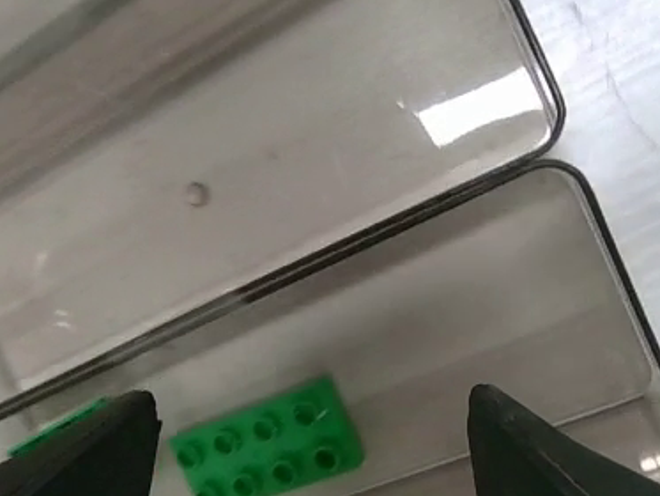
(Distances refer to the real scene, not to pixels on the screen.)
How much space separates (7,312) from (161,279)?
0.230 ft

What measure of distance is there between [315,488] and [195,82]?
5.63 inches

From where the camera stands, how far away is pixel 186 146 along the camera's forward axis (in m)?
0.239

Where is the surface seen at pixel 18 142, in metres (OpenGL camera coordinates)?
(-0.113, 0.038, -0.258)

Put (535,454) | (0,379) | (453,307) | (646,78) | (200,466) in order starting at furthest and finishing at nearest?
(0,379) → (200,466) → (453,307) → (646,78) → (535,454)

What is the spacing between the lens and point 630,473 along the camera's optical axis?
92 mm

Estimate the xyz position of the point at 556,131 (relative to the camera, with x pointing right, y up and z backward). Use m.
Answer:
(0.065, 0.033, -0.204)

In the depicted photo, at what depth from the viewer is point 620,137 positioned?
20.0cm

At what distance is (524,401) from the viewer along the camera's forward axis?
0.705 feet

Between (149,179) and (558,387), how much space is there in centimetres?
15.1

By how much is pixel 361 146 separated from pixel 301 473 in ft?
0.354

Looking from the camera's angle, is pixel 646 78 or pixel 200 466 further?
pixel 200 466

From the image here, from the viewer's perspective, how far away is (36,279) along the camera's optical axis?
0.863 feet

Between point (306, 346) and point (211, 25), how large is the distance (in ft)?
0.355

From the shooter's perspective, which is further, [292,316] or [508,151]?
[292,316]

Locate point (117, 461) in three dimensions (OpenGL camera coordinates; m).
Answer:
(-0.038, -0.038, -0.121)

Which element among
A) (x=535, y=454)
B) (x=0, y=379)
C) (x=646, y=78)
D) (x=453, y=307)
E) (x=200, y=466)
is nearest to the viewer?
(x=535, y=454)

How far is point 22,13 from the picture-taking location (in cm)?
25.1

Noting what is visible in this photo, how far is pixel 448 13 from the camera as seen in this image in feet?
0.688

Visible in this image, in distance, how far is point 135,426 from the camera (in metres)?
0.133

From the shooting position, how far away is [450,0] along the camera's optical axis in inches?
8.24

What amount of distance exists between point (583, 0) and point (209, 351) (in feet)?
0.527

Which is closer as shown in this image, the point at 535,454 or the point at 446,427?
the point at 535,454
